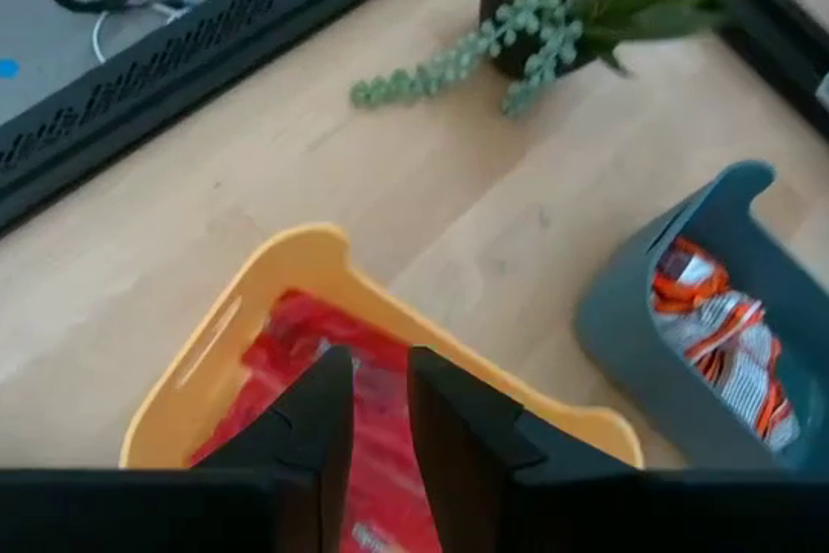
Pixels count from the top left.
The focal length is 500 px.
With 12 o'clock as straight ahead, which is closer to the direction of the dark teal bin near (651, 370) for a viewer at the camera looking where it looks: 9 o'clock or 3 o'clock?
3 o'clock

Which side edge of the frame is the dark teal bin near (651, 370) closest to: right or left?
Right

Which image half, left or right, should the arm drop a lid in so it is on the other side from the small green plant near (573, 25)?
Left

